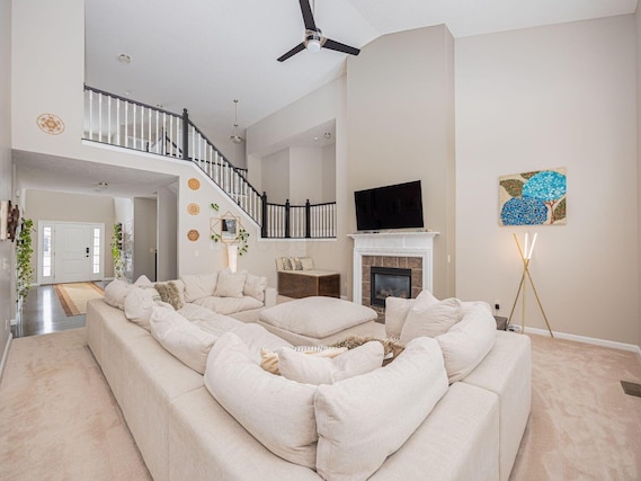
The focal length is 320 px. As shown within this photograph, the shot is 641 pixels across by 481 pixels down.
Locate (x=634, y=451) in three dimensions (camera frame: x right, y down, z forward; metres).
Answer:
(1.99, 1.33, 1.99)

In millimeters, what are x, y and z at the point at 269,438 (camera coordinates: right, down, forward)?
(-167, 658, 1068)

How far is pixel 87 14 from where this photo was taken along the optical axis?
481 centimetres

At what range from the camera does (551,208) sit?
4188mm

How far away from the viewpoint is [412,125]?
5105mm

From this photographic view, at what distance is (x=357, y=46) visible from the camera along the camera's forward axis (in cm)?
577

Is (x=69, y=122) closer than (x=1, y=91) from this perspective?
No

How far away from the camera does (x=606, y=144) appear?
3844 millimetres

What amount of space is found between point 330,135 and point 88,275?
9228 millimetres

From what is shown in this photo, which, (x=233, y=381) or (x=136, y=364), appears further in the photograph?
(x=136, y=364)

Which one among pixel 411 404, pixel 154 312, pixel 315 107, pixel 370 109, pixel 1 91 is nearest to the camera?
pixel 411 404

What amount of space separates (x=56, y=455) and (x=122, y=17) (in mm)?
5641

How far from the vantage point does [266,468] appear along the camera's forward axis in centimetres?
100

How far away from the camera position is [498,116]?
15.1ft

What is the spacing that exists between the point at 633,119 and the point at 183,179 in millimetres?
6621

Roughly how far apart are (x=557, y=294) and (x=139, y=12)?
23.3 ft

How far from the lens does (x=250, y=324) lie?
9.98ft

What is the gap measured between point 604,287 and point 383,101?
4.13 m

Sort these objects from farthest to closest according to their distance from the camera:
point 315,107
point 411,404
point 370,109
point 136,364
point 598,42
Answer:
point 315,107, point 370,109, point 598,42, point 136,364, point 411,404

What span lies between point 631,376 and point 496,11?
181 inches

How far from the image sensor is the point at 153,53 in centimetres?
573

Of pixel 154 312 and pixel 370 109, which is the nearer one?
pixel 154 312

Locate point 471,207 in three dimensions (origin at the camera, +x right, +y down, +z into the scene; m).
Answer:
(2.31, -0.50, 4.86)
